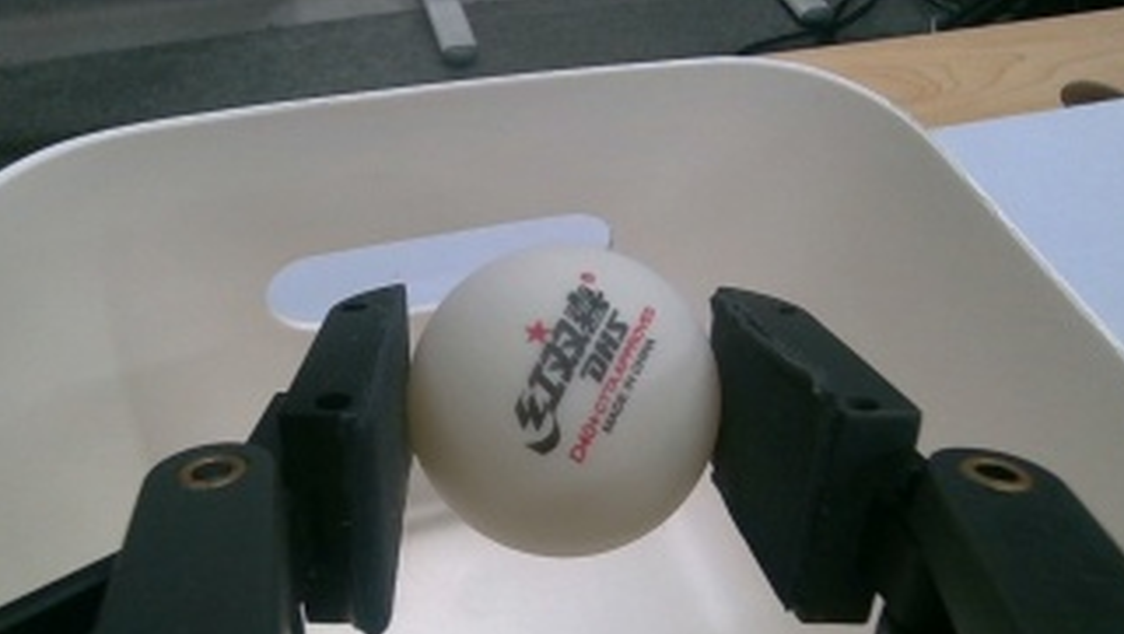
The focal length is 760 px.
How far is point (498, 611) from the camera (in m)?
0.235
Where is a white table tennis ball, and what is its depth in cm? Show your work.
Location: (565, 369)
Edge pixels: (563, 250), (563, 555)
Apparent span = 555 - 250 = 305 px
Real span: about 4.3 cm
Depth = focal length * real span / apparent span = 760 * 4.3 / 305 = 10.7 cm
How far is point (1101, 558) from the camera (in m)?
0.065
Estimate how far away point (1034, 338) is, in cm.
13.3
